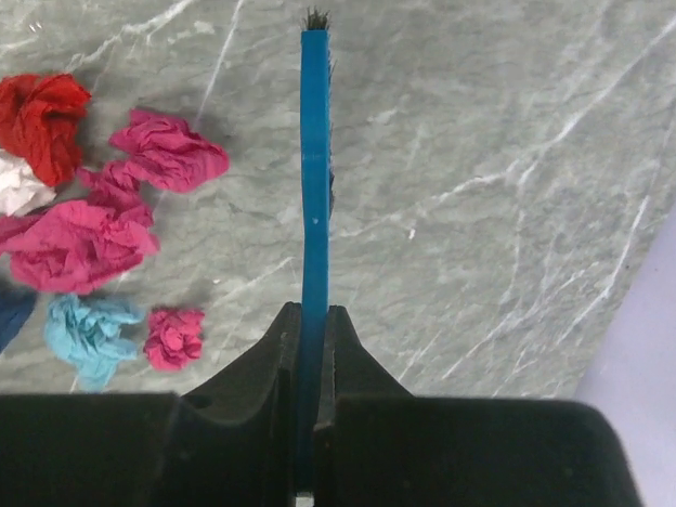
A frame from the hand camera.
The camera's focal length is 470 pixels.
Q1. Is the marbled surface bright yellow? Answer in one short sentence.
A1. No, the marbled surface is grey with white veins.

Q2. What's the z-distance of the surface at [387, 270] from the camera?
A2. Roughly 322 millimetres

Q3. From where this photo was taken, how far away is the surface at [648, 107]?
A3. Roughly 339 millimetres

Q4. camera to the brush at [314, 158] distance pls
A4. Roughly 157 millimetres

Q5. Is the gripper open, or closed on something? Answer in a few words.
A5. Closed on a blue object.

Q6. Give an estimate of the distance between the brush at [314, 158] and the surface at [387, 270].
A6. Roughly 176 millimetres

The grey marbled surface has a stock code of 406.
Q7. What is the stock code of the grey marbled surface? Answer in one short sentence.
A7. The stock code of the grey marbled surface is 406.

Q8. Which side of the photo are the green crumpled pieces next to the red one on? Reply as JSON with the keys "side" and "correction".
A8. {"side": "left", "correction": "The crumpled pieces near the red one are pink and white, not green."}

